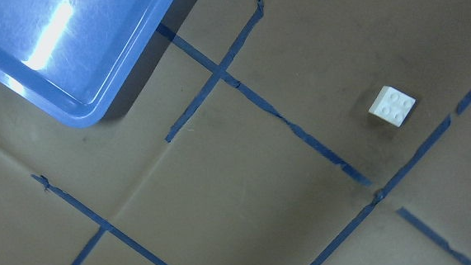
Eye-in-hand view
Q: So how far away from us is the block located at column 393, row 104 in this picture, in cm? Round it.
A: Looks like 41 cm.
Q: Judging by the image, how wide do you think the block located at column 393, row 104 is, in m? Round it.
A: Just about 0.04 m.
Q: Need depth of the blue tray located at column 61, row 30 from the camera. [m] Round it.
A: Roughly 0.44 m.
